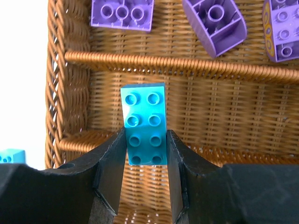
**Does the width of the teal two-by-four brick seen at x=145, y=123 exceed 4.3 centimetres? Yes or no?**
No.

**What's the biggest dimension of the teal two-by-four brick seen at x=145, y=123?**
6.3 centimetres.

